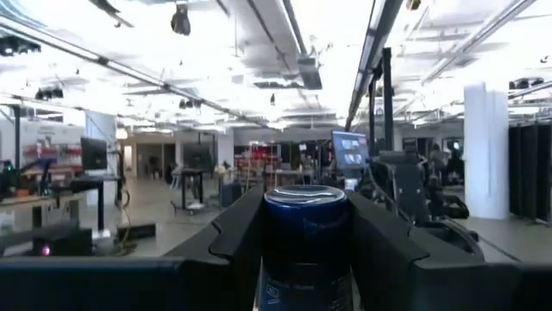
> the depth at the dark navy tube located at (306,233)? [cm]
I'd say 8.7 centimeters.
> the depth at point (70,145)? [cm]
I'd say 492.1 centimeters.
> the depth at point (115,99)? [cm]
I'd say 551.9 centimeters.
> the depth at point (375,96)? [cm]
I'd say 329.7 centimeters.
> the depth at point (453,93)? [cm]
I'd say 529.7 centimeters.
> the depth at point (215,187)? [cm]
I'd say 623.6 centimeters.
